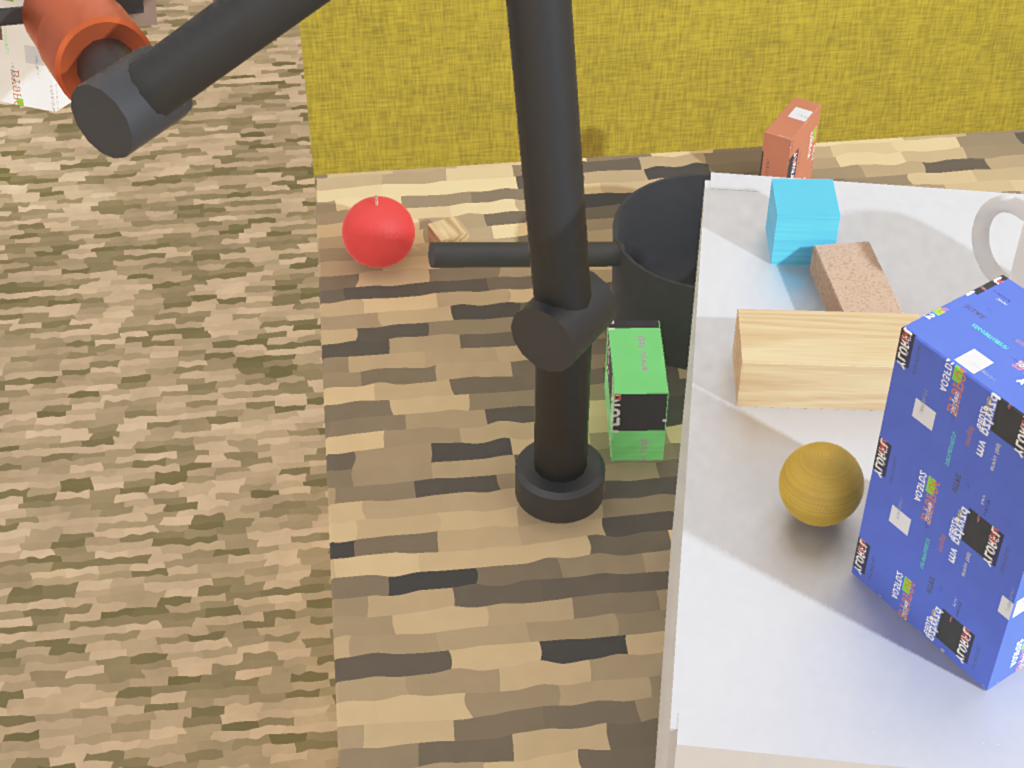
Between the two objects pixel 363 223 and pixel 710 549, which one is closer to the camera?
pixel 710 549

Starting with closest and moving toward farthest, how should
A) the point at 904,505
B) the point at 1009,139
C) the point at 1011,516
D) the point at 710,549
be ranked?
the point at 1011,516, the point at 904,505, the point at 710,549, the point at 1009,139

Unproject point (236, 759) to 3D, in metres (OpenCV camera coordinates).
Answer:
(-0.315, 0.429, 1.898)

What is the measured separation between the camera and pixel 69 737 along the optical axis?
1921 mm

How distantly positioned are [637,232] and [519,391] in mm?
204

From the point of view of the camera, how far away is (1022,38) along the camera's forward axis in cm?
201.9

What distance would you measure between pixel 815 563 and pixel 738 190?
31.9cm

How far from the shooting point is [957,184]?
1680 millimetres

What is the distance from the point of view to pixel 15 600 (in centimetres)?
207.4

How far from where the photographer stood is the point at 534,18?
1.06 meters

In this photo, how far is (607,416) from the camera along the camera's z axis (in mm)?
1421

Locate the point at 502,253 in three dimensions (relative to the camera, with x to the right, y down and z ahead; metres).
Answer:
(-0.008, -0.111, 1.415)

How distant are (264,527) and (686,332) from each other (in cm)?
89.6

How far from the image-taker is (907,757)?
0.74m

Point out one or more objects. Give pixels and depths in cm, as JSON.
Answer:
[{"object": "ball", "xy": [821, 484], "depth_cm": 81.9}]

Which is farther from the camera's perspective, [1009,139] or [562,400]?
[1009,139]

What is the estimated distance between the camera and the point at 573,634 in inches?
49.18

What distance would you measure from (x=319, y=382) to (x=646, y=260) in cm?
90.6
